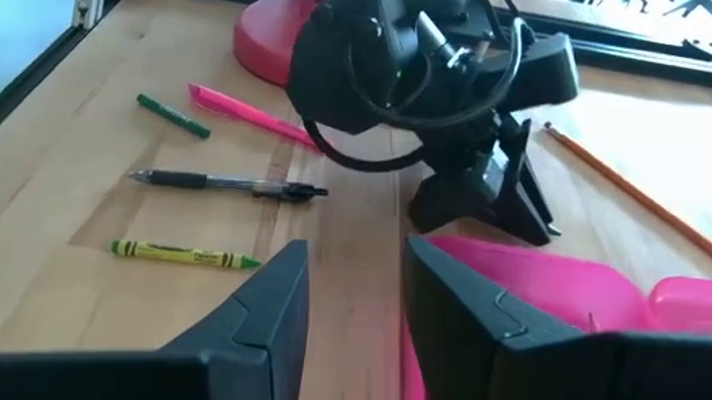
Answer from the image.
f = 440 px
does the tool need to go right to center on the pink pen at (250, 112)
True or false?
false

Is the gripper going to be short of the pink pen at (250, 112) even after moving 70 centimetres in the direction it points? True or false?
false

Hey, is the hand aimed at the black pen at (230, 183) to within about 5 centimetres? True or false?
false

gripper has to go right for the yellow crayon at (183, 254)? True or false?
false

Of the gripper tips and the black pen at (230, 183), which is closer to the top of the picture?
the black pen at (230, 183)

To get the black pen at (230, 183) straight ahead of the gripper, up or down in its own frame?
down

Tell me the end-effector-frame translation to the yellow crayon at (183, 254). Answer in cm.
9.1 centimetres left, then 8.1 centimetres down, then 14.3 centimetres forward

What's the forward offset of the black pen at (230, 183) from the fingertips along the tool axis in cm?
about 20.0 centimetres

